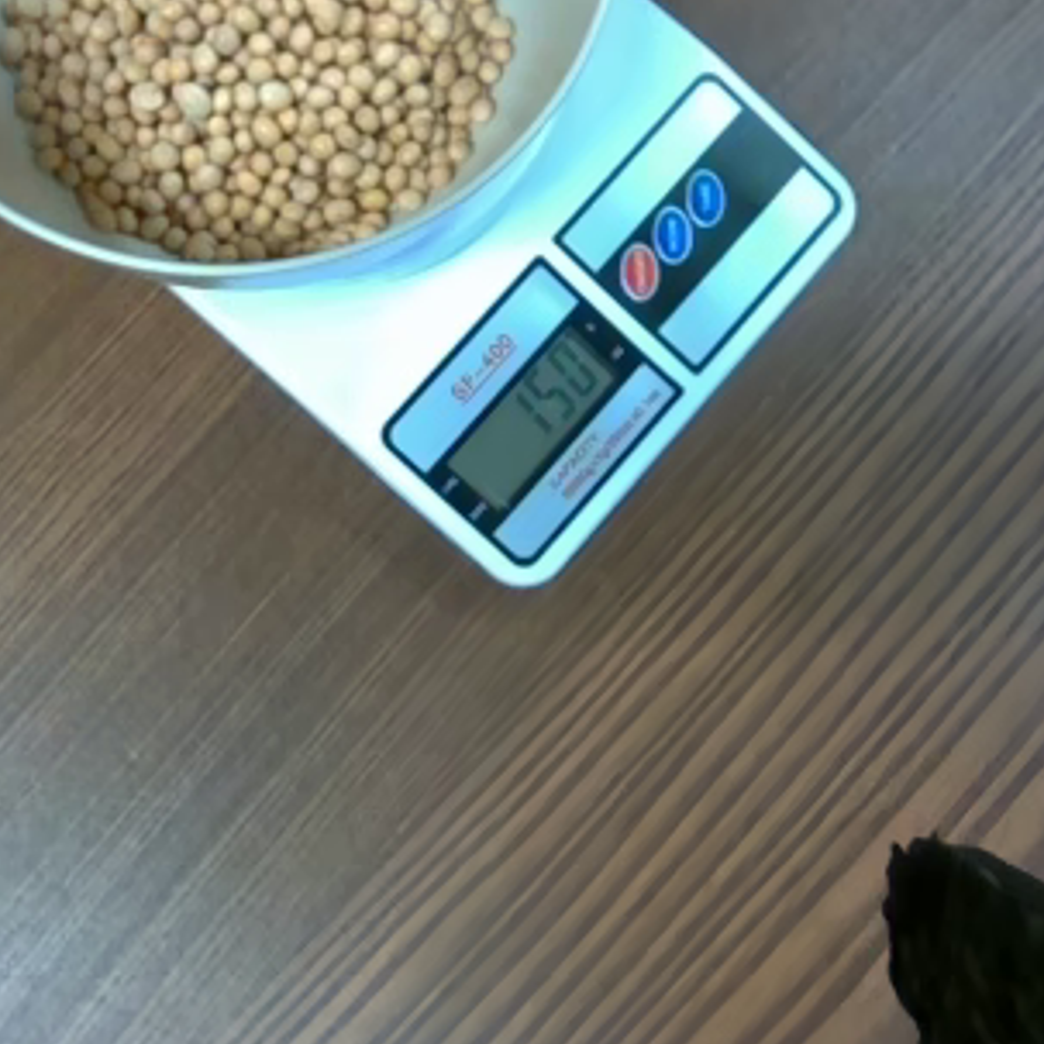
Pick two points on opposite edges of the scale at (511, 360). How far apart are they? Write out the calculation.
Actual span: about 15.0 cm
Opposite edges: (352, 447), (708, 50)
Span in the image = sqrt((708 - 352)^2 + (447 - 50)^2) = 533 px
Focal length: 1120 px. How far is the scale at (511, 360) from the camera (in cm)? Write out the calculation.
Depth = focal length * actual span / span in the image = 1120 * 15.0 / 533 = 31.5 cm
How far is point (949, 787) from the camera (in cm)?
31.4
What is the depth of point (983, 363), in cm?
32.6
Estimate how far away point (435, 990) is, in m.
0.307
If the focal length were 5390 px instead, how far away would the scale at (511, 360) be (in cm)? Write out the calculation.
Depth = focal length * actual span / span in the image = 5390 * 15.0 / 533 = 151.7 cm
